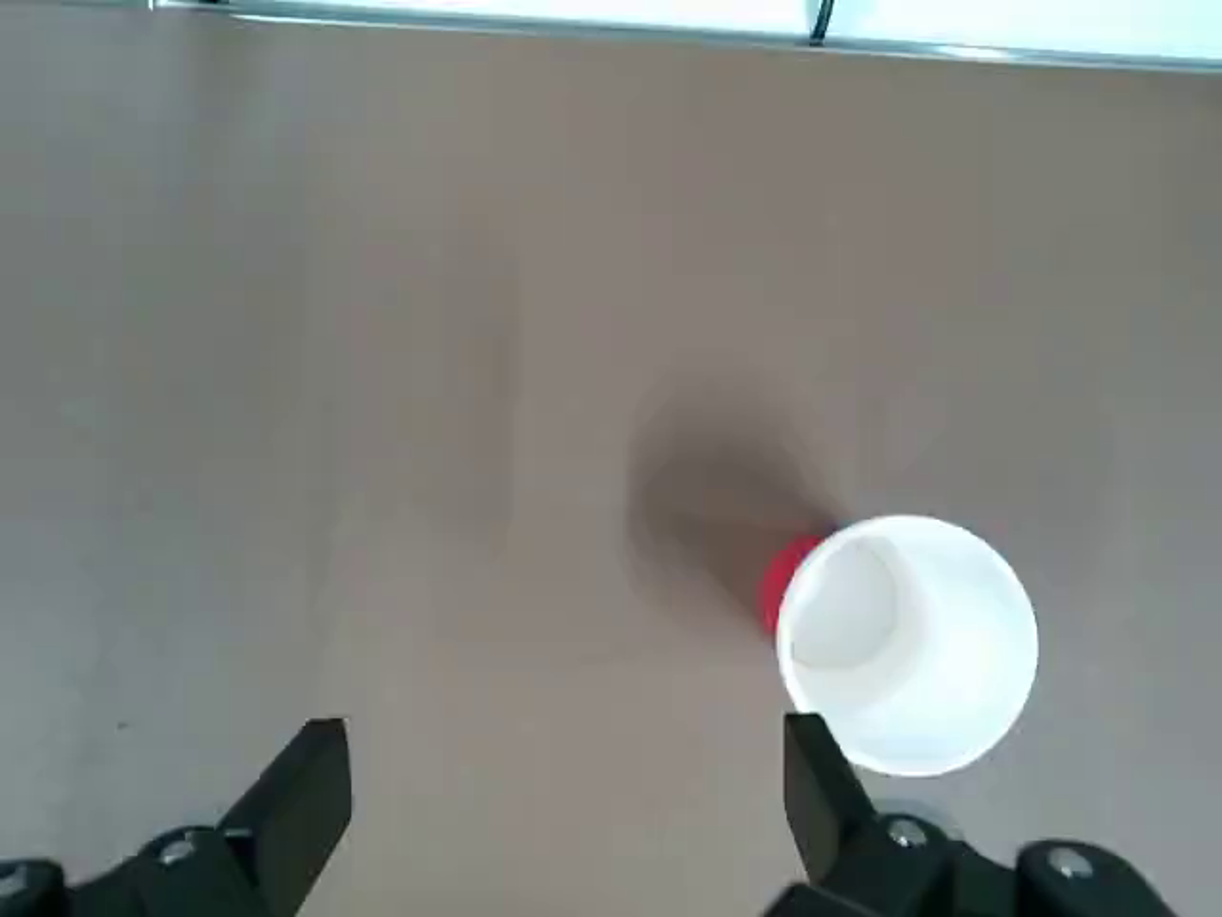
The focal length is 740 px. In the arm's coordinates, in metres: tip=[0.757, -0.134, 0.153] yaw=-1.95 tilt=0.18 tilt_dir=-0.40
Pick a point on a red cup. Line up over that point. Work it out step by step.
Red cup: pixel (902, 639)
Going straight down, the gripper lands at: (593, 621)
Gap right in the picture ≈ 0.116 m
Gap up in the picture ≈ -0.004 m
Picture right, in the arm's axes = (cos(yaw), sin(yaw)) = (cos(-1.95), sin(-1.95)) = (-0.370, -0.929)
Picture up, in the arm's axes = (-sin(yaw), cos(yaw)) = (0.929, -0.370)
Move = gap right × picture right + gap up × picture up = 0.116 × (-0.370, -0.929) + (-0.004) × (0.929, -0.370) = (-0.047, -0.106) m
Target = tip + move = (0.757, -0.134) + (-0.047, -0.106) = (0.710, -0.240) m
Length of the move = √((-0.047)² + (-0.106)²) = 0.116 m
Lined up already (within 0.02 m)? 0.116 ≥ 0.02, so no
